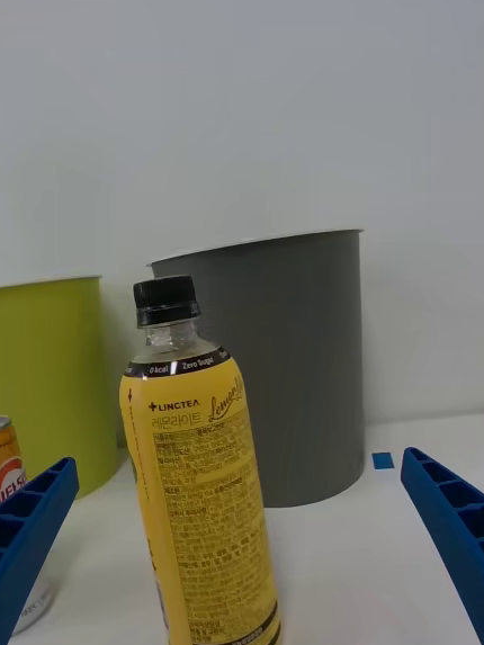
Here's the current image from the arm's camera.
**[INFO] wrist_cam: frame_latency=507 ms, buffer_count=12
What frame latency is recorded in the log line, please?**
The recorded frame latency is 507 ms.

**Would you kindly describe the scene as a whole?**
A bottle with a yellow label and a black cap stands on a white surface, with part of a can visible at the left edge. Behind them are a yellow-green container and a dark grey container against a plain pale wall. Blue gripper fingers appear at both sides of the view.

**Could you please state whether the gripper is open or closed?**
The gripper is open.

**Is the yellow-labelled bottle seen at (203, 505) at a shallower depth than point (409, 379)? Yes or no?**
Yes.

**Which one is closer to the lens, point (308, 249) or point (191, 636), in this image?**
Point (191, 636).

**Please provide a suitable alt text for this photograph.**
A yellow-labelled bottle with a black cap stands on a white surface in front of a green container and a dark grey one.

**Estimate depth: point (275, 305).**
13.5 inches.

